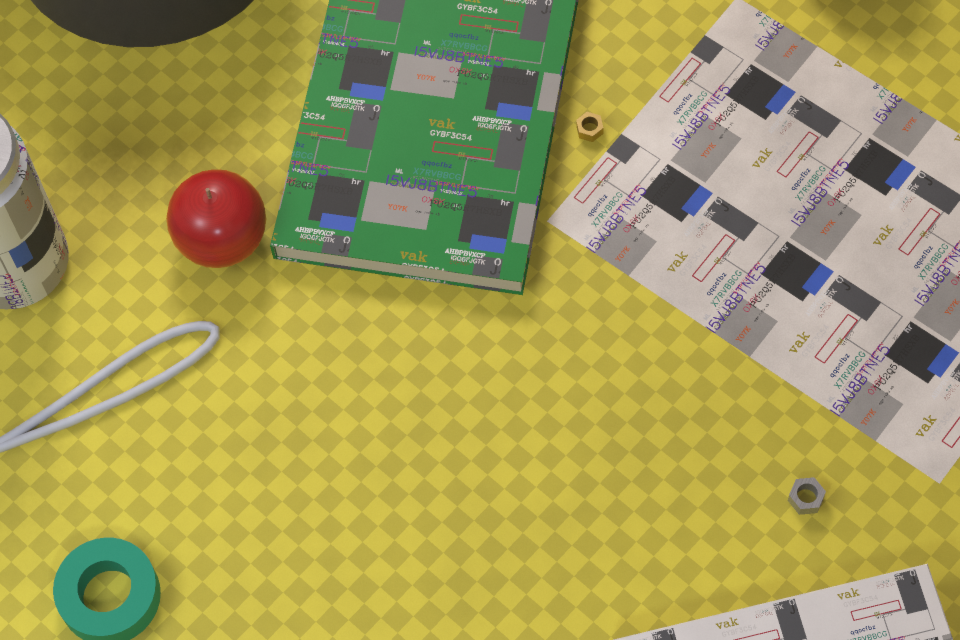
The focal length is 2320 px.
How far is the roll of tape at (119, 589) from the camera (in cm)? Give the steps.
Actual size ≈ 6.3 cm
Edge pixels: (53, 589), (159, 589)
Size in pixels = 159 - 53 = 106 px
Distance = focal length · actual size / size in pixels = 2320 · 6.3 / 106 = 137.9 cm
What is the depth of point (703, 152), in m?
1.501
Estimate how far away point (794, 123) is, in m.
1.508
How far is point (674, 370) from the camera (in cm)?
143.8
